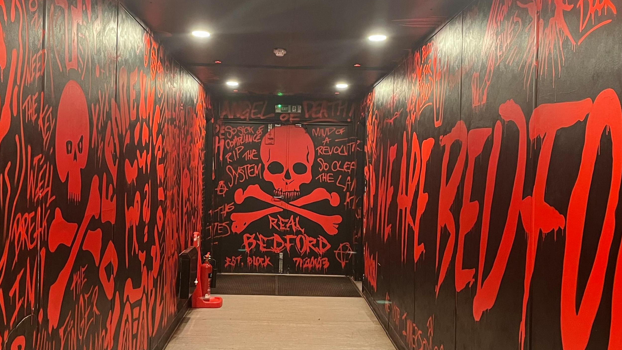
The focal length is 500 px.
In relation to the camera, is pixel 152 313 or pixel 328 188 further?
pixel 328 188

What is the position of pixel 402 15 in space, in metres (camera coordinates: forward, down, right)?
(3.36, -1.03, 0.59)

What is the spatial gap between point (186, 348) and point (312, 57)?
279 cm

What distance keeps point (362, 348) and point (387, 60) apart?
2590 mm

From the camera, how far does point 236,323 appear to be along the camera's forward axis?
4833mm

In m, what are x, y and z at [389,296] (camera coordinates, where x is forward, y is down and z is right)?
(4.63, 1.14, 0.73)

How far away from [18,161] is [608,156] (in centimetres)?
193

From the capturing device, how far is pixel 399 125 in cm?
455

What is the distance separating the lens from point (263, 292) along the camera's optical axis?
20.3ft

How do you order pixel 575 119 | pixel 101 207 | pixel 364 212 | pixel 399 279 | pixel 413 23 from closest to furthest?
pixel 575 119
pixel 101 207
pixel 413 23
pixel 399 279
pixel 364 212

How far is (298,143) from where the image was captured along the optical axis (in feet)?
23.9

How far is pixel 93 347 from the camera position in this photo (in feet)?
8.11

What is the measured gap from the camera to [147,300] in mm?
3517

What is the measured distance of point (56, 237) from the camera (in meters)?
2.04

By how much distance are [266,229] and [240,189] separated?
69 centimetres

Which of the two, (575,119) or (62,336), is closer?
(575,119)

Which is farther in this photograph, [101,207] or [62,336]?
[101,207]

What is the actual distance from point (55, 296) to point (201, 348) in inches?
88.8

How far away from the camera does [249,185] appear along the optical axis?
723 centimetres

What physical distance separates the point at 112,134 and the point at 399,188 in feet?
8.30

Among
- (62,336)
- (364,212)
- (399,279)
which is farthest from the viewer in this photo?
(364,212)

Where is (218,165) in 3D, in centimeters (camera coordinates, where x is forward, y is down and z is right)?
(717, -12, -135)

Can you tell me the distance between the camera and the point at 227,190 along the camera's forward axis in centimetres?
721
